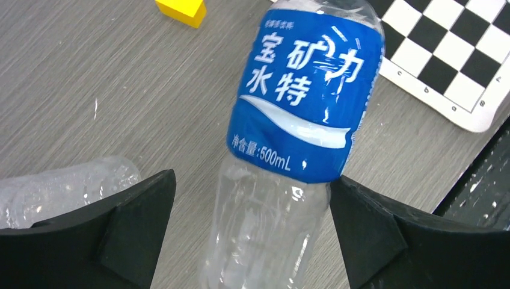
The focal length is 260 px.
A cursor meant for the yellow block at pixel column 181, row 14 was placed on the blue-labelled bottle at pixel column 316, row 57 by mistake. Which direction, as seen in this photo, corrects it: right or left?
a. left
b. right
a
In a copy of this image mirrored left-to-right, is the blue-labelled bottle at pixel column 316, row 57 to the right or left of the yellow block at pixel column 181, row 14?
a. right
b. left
b
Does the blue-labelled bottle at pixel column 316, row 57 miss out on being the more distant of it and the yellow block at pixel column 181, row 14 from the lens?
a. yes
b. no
a
